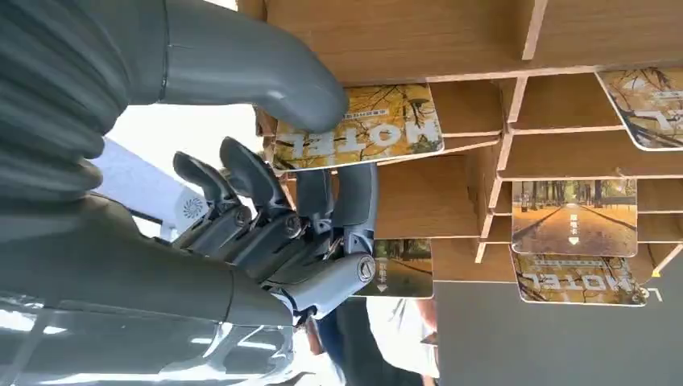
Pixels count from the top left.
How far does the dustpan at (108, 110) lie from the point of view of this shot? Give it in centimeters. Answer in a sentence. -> I'd need a view that shows the dustpan, and this one doesn't.
Check whether the camera can see a HOTEL card. Yes or no? -> yes
